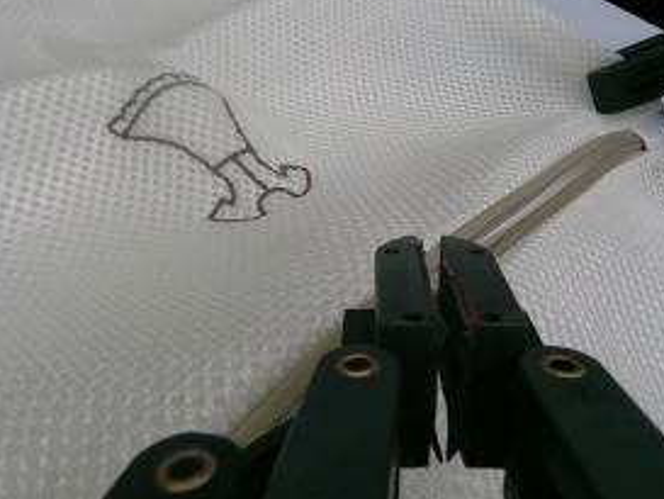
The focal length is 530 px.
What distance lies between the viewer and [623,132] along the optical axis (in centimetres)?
23.7

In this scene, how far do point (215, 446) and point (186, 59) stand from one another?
8.22 inches

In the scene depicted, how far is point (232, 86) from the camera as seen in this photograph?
0.237m

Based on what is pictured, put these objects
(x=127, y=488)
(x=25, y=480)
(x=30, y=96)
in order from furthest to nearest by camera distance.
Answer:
1. (x=30, y=96)
2. (x=25, y=480)
3. (x=127, y=488)

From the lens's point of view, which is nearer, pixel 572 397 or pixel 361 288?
pixel 572 397

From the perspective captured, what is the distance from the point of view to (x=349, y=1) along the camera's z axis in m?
0.259

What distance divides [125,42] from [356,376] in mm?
256

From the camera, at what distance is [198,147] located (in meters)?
0.213

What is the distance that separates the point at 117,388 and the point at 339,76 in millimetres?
181

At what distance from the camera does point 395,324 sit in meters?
0.078

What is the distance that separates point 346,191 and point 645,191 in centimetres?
13.0

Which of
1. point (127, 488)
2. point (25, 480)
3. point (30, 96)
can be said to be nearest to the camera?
point (127, 488)

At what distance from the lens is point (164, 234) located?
19.4 centimetres

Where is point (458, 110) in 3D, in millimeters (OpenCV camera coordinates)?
(61, -67, 251)

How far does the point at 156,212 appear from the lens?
199mm

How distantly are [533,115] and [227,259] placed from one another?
16.5 cm

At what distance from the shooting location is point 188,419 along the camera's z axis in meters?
0.108

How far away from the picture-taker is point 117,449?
0.103 metres

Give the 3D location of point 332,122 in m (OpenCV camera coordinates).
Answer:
(0.001, -0.058, 0.243)

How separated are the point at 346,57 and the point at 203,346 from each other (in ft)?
0.572

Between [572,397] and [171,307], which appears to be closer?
[572,397]

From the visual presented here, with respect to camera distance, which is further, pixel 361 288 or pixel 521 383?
pixel 361 288

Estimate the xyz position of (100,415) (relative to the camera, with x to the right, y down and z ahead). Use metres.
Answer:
(-0.047, 0.034, 0.112)
